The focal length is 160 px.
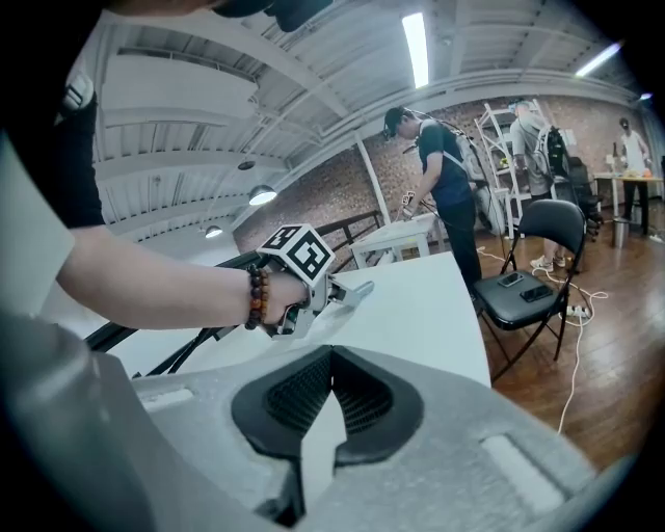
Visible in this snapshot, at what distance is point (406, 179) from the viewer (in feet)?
8.28

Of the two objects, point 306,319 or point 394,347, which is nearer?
point 394,347

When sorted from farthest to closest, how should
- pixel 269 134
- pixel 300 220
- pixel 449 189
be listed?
pixel 300 220 > pixel 269 134 > pixel 449 189

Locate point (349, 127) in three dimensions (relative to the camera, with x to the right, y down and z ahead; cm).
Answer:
(29.3, -249.1, 223.7)

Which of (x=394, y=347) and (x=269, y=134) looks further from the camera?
(x=269, y=134)

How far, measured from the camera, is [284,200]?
12.656 ft

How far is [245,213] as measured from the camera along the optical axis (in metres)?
4.46

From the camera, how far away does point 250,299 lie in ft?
0.58

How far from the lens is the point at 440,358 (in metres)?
0.14

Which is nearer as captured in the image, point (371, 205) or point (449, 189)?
point (449, 189)

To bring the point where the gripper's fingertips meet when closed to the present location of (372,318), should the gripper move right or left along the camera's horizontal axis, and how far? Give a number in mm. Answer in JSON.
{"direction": "right", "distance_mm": 78}

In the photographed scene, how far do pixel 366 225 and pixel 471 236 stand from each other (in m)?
2.39

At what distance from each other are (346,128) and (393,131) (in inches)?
78.69

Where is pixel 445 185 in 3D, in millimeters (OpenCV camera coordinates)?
(744, -547, 846)

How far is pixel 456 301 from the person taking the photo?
0.21m

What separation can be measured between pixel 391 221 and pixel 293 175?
2486mm

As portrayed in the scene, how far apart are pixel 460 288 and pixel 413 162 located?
3115 mm

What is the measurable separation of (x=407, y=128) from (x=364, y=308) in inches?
49.06

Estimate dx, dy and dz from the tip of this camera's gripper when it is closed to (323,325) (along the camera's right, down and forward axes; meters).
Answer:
(-0.012, 0.066, 0.206)

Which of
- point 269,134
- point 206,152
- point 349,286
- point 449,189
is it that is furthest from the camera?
point 269,134

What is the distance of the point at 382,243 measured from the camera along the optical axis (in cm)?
104.9

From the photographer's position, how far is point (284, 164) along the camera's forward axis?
324.7 cm

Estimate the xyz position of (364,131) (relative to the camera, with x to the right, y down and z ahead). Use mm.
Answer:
(597, -2623, 2442)

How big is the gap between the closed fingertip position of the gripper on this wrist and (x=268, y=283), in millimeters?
119

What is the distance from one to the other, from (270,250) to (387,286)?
273 mm

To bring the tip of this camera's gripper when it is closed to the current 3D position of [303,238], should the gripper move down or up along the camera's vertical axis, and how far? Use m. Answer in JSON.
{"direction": "up", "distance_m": 0.096}

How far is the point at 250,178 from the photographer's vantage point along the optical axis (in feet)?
11.19
